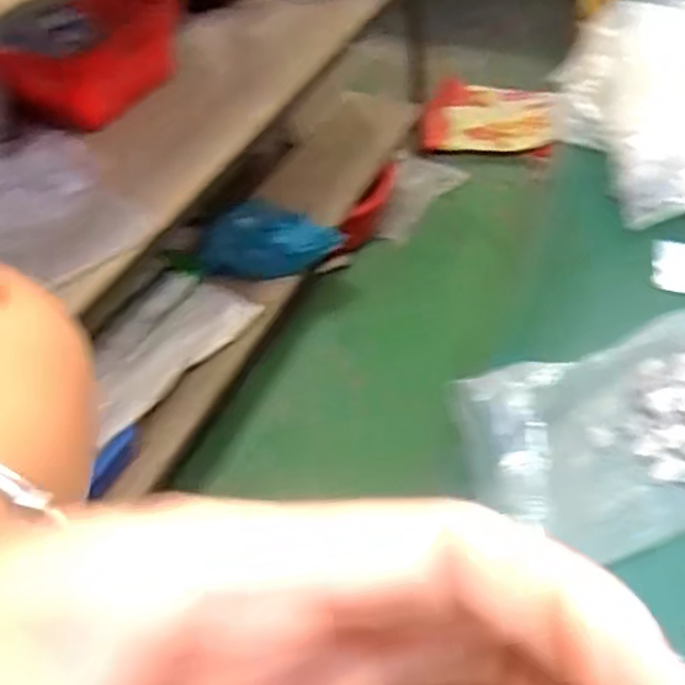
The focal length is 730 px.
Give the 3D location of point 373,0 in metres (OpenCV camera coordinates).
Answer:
(0.069, -0.728, 1.533)

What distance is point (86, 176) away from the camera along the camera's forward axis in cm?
123.4

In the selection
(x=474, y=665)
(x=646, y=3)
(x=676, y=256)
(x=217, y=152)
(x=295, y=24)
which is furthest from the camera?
(x=295, y=24)

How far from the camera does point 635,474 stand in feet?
1.97

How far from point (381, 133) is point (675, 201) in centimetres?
112.0

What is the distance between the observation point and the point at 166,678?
0.315 ft

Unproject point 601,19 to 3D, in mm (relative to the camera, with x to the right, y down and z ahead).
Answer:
(376, -469, 1016)

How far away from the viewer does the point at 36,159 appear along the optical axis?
1.24 m

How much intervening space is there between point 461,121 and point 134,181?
1.22 meters

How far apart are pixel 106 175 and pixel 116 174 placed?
1.7cm

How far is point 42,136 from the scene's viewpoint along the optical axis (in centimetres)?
128.1

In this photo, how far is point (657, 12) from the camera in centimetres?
88.9

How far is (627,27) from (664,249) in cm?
36.2

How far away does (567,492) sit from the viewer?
593 mm

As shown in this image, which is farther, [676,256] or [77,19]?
[77,19]

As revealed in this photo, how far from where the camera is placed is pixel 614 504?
57.7 centimetres

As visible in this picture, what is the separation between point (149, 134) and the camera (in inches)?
51.72

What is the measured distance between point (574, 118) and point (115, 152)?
785 millimetres

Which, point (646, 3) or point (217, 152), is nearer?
point (646, 3)

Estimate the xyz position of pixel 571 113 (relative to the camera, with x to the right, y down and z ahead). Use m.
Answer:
(0.296, -0.296, 0.915)

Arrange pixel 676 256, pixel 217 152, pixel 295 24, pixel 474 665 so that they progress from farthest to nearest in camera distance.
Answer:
pixel 295 24 → pixel 217 152 → pixel 676 256 → pixel 474 665

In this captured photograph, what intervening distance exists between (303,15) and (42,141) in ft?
1.97
